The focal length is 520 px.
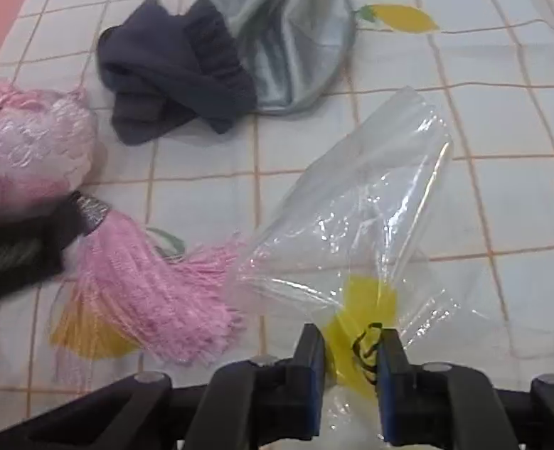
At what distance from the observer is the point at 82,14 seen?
0.305 meters

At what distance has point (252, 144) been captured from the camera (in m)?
0.246

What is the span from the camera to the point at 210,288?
0.211 m

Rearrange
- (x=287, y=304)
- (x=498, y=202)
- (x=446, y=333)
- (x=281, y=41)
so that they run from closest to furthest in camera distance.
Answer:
(x=287, y=304) → (x=446, y=333) → (x=498, y=202) → (x=281, y=41)

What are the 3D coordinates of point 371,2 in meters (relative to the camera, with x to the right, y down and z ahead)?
(0.054, -0.134, 0.298)

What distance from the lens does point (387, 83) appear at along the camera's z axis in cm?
26.2

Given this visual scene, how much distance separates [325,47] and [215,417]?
0.219 metres

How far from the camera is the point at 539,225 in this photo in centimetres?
21.8

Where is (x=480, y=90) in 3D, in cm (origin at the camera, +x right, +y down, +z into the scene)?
(10.4, -7.0, 25.6)

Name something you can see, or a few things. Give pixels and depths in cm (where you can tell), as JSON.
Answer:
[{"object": "clear plastic bag", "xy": [362, 220]}, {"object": "pink tassel", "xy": [148, 298], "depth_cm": 20.8}]

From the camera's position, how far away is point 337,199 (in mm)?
159

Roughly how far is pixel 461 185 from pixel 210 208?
0.111 m

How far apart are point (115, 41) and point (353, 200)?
14.9 cm

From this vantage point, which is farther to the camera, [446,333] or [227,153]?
[227,153]

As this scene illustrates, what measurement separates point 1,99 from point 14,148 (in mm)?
30

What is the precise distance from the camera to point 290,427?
0.092 metres

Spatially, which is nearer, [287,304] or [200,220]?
[287,304]

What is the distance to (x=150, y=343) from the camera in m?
0.200
